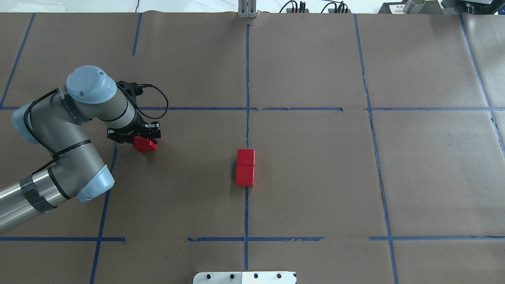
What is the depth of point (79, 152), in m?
0.540
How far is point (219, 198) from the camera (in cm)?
79.5
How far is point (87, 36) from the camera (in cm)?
99.5
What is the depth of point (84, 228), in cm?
76.0
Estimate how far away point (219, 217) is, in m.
0.777
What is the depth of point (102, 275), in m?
0.719
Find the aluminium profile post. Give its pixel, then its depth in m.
(247, 8), 0.992 m
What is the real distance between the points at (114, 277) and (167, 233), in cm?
16.6
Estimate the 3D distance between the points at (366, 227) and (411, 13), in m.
0.828
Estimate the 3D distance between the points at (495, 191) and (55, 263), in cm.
125.1
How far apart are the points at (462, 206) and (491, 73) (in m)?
0.498
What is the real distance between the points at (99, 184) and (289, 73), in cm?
66.5
